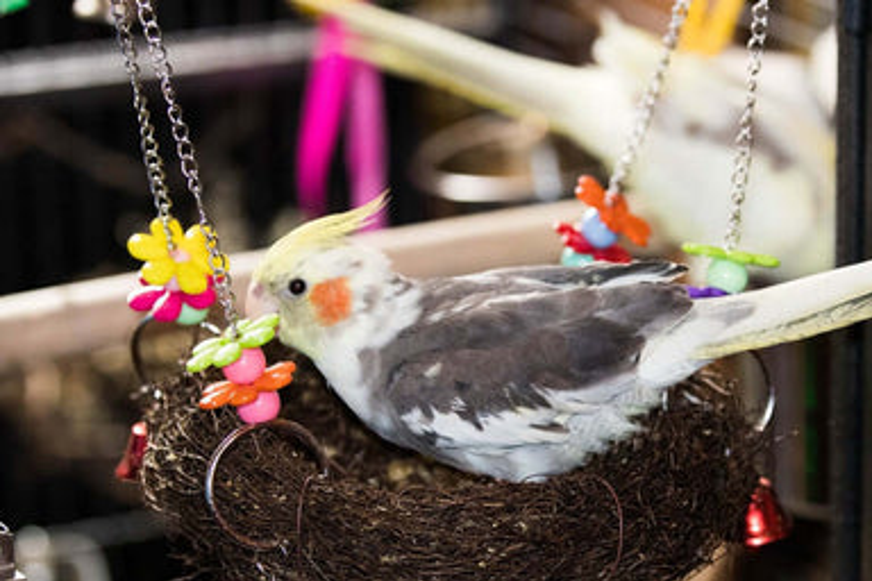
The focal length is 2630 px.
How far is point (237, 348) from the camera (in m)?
0.842
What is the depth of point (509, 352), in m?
0.877
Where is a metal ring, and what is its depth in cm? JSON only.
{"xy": [228, 445], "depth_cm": 82.8}
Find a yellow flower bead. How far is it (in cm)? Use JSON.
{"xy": [171, 257], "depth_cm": 86.7}
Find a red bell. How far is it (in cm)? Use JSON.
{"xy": [764, 516], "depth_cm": 94.2}
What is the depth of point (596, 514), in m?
0.863
